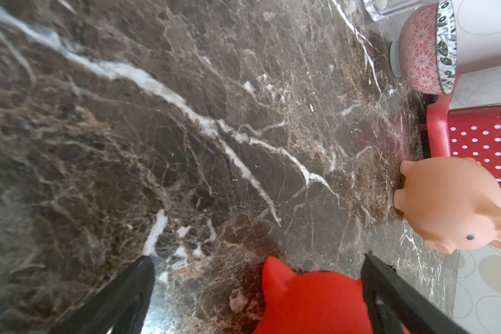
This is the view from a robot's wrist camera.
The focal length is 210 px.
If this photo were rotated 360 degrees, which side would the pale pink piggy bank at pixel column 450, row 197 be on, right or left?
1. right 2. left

1

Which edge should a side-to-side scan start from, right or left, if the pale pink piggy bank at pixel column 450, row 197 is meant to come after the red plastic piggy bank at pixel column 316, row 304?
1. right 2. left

2

